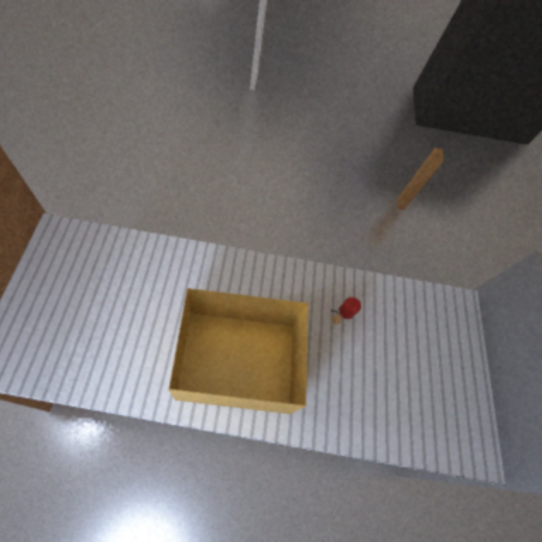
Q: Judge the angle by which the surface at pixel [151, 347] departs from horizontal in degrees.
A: about 0 deg
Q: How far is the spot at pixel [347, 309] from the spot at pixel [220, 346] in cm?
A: about 39.3 cm
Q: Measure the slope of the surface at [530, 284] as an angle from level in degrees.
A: about 90 deg
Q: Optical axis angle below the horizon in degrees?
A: about 62 deg
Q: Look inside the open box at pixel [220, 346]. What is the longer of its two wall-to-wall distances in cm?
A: about 31.3 cm
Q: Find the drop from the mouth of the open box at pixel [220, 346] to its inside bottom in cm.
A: about 18.9 cm
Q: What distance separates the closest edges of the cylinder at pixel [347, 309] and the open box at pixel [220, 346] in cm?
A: about 15.4 cm
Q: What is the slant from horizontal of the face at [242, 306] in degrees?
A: about 90 deg
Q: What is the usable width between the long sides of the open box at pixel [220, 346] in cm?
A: about 25.1 cm
